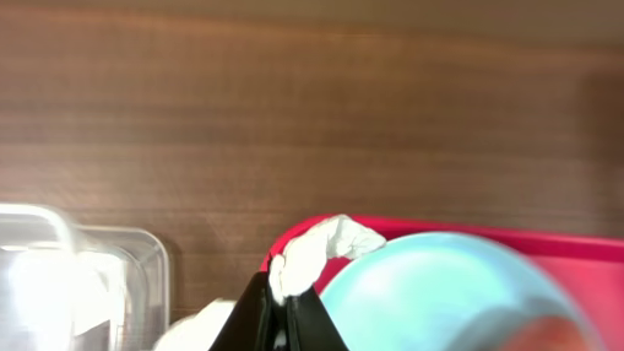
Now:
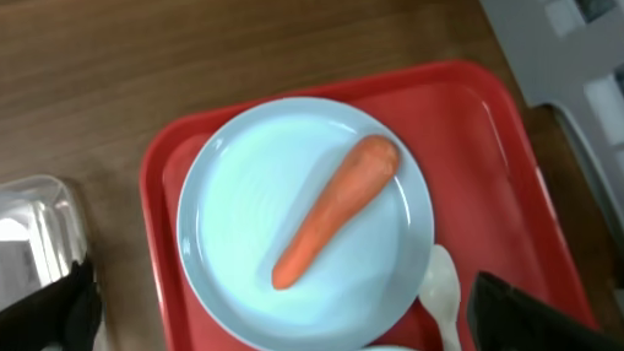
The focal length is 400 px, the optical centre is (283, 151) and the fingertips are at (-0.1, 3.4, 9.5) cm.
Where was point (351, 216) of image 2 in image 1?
out of view
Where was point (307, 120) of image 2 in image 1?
[473, 264]
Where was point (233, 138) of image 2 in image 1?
[379, 259]
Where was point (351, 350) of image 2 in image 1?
out of view
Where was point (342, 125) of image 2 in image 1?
[516, 284]
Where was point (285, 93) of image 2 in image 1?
[455, 223]
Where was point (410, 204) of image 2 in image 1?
out of view
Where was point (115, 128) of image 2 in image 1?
[240, 197]
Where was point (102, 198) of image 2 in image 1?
[201, 275]
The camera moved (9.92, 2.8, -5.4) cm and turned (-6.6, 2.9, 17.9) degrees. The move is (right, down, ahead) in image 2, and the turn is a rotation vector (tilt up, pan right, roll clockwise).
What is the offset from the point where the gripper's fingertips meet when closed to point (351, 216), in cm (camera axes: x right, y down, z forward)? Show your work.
Match in image 1: out of view, so can't triangulate
Depth ≈ 28.9 cm
Right of the camera = (x − centre x) × depth ÷ focal length = (351 − 283) × 28.9 ÷ 400 = 4.9 cm
Down from the camera = (y − centre y) × depth ÷ focal length = (216 − 151) × 28.9 ÷ 400 = 4.7 cm
From the fingertips = (right, down, depth) − fingertips = (4.9, 4.7, 28.9) − (-0.1, 3.4, 9.5) = (5.0, 1.3, 19.4) cm
Would closing now pinch that exact spot? no
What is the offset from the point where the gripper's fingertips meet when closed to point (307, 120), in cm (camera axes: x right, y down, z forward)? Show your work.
Match in image 1: (473, 264)
Lens distortion: small
With the camera's turn undone = (473, 264) rotated by (6.6, -2.9, -17.9) degrees = (463, 157)
Disparity in x = 463 − 307 = 156 px
Pixels from centre = 463 − 283 = 180 px
Depth = (focal length × move right − pixels from centre × move ahead) ÷ disparity = (400 × 9.92 − 180 × (-5.4)) ÷ 156 = (3968 − (-972)) ÷ 156 = 4940 ÷ 156 = 31.7 cm
Right of the camera = (x − centre x) × depth ÷ focal length = (307 − 283) × 31.7 ÷ 400 = 1.9 cm
Down from the camera = (y − centre y) × depth ÷ focal length = (120 − 151) × 31.7 ÷ 400 = -2.5 cm
From the fingertips = (right, down, depth) − fingertips = (1.9, -2.5, 31.7) − (-0.1, 3.4, 9.5) = (2.0, -5.9, 22.2) cm
Would closing now pinch that exact spot? no
